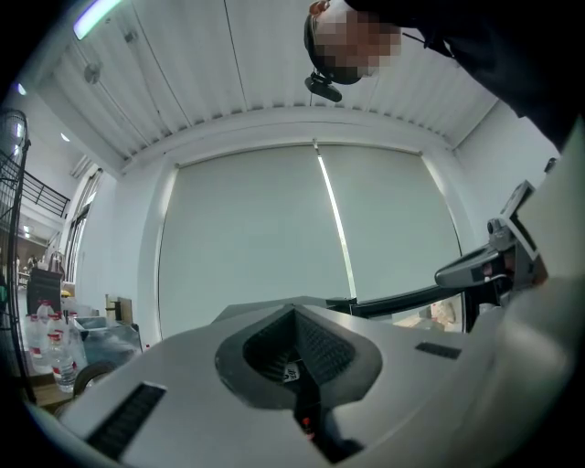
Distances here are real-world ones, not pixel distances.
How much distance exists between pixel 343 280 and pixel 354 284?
0.105 m

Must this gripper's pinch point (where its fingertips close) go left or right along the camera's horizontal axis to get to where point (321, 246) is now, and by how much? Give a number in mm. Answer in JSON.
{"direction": "right", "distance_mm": 233}

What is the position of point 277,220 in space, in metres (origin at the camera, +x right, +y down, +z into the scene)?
(-0.139, -0.122, 1.220)

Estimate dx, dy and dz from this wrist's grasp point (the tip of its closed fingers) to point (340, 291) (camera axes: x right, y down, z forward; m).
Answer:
(0.378, 0.409, 0.931)

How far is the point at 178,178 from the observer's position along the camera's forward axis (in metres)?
1.422

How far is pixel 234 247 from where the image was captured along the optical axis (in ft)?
3.763

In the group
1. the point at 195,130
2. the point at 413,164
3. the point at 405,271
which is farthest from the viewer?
the point at 413,164

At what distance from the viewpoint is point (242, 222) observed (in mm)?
1217

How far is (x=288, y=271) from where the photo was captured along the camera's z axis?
1089mm

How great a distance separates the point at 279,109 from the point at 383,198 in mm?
1600

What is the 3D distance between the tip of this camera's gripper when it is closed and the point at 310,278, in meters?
1.018

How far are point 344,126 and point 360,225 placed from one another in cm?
127.5

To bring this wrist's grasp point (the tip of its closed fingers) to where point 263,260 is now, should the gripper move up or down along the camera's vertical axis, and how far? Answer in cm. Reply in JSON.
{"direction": "down", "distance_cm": 16.7}

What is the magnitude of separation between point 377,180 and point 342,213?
0.671 m

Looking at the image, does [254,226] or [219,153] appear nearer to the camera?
[254,226]

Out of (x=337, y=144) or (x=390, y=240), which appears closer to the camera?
(x=390, y=240)

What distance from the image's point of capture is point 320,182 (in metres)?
1.348

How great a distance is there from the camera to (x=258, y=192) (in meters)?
1.313

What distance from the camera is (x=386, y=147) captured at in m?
1.551

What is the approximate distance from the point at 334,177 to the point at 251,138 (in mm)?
1068

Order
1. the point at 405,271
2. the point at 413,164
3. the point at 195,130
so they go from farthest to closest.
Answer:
the point at 413,164
the point at 195,130
the point at 405,271

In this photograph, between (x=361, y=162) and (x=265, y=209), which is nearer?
(x=265, y=209)

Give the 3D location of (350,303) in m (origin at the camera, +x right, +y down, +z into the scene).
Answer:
(0.159, 0.192, 0.340)

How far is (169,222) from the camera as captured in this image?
1230 millimetres

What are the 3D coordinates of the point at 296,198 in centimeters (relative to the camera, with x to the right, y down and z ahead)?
(3.5, -33.9, 128.7)

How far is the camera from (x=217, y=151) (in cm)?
143.1

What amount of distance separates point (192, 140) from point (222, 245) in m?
1.441
